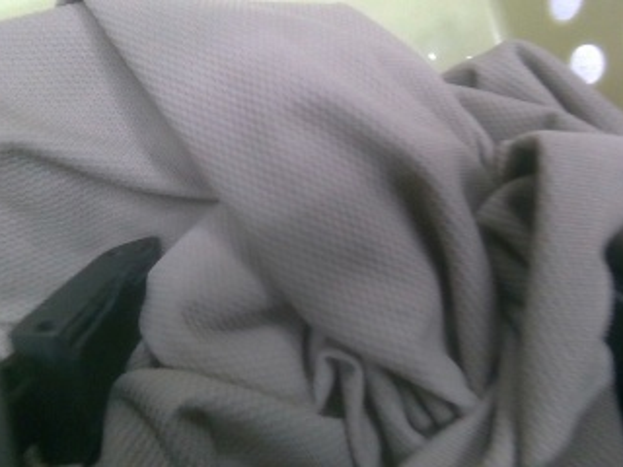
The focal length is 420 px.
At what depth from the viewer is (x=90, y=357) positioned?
0.063 m

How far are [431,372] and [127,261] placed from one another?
58 millimetres

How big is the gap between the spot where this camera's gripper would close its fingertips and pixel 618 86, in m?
0.101

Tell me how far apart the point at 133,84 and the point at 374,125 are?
46 millimetres

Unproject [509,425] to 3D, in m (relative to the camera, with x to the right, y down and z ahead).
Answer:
(0.033, 0.032, 0.072)

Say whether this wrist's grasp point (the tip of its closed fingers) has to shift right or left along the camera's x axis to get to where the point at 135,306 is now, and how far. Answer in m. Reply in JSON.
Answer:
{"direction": "left", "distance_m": 0.037}

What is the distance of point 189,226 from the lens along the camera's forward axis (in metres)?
0.085

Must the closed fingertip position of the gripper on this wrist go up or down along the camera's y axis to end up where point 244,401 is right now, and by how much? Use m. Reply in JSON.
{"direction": "down", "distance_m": 0.021}

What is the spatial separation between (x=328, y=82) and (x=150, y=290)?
49mm

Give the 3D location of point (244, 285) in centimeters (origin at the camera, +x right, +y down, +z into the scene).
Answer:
(-1.2, 0.9, 7.6)

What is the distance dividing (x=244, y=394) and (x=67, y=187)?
0.166ft

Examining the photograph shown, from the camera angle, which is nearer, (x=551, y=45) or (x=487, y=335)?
(x=487, y=335)

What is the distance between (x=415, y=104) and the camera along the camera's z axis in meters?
0.082

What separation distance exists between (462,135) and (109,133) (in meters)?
0.068

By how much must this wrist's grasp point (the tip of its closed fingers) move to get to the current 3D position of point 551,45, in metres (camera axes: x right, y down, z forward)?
(0.066, -0.064, 0.013)

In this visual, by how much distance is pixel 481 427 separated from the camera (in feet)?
0.244

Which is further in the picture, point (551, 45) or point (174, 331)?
point (551, 45)

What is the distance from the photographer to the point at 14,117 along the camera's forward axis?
75mm

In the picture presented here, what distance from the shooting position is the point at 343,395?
79 mm

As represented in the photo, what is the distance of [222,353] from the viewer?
2.95 inches

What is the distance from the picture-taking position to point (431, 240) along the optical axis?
7.8 centimetres

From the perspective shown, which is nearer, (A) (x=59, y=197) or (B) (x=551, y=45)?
(A) (x=59, y=197)

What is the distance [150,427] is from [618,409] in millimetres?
77

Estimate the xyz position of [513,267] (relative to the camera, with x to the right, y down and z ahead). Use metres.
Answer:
(0.037, 0.006, 0.078)

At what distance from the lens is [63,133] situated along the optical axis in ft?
0.250
